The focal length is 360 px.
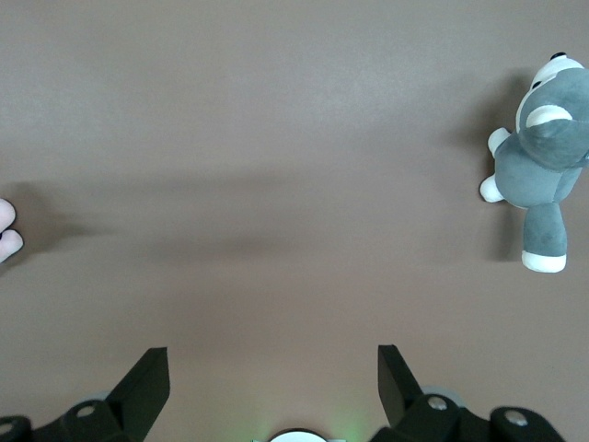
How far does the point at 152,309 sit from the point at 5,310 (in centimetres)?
26.9

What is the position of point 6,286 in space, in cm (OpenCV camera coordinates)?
(-51.3, 11.4, 62.4)

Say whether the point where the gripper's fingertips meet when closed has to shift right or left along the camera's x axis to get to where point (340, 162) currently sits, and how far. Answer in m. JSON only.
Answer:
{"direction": "right", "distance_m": 0.079}

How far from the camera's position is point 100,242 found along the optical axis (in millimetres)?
599

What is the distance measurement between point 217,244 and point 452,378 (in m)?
0.486

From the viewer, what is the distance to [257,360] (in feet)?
2.123

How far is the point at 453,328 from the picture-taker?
619 mm

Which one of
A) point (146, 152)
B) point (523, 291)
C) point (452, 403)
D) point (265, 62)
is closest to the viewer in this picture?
point (452, 403)

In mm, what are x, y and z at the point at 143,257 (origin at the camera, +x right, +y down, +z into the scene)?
(-261, 59, 603)

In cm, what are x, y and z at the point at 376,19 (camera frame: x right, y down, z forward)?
(11.4, -28.8, 50.2)

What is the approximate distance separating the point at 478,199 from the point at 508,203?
0.160 feet

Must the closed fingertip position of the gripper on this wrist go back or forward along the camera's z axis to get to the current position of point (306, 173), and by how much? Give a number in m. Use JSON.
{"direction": "forward", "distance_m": 0.396}

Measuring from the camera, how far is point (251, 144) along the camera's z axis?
551 millimetres

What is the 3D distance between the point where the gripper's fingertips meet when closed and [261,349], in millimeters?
509

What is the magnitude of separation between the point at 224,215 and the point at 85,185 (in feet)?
0.759

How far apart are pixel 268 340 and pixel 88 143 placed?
1.451 ft

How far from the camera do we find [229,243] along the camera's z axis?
0.592m

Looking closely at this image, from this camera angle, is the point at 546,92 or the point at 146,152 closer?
the point at 546,92

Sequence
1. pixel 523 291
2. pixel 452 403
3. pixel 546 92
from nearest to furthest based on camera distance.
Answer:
pixel 452 403
pixel 546 92
pixel 523 291

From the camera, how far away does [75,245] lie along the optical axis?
0.601 metres

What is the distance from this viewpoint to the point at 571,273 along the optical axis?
1.927ft

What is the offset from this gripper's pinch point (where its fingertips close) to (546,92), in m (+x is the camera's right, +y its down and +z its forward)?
(0.293, -0.207, 0.235)

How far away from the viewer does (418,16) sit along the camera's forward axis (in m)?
0.499

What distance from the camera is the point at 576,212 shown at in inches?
22.08

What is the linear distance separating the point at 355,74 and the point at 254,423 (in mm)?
648

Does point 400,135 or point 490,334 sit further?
point 490,334

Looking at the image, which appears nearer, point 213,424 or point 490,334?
point 490,334
